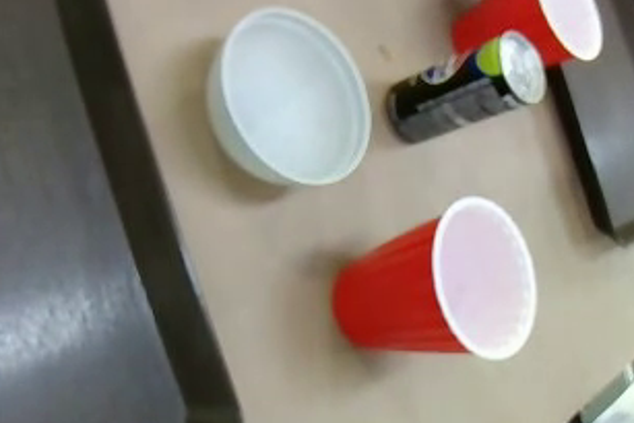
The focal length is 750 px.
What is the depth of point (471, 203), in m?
0.445
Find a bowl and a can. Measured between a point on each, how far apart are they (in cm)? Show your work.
Bowl: at (288, 93), depth: about 47.9 cm
Can: at (484, 83), depth: about 48.6 cm
Difference in the image plane: about 13.1 cm
Depth difference = 48.6 - 47.9 = 0.7 cm
Straight-line distance = sqrt(difference in the image plane^2 + depth difference^2) = sqrt(13.1^2 + 0.7^2) = 13.1 cm
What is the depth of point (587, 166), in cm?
72.9
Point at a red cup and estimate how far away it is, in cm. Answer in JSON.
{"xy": [548, 5], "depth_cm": 55.9}
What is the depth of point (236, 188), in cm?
45.7
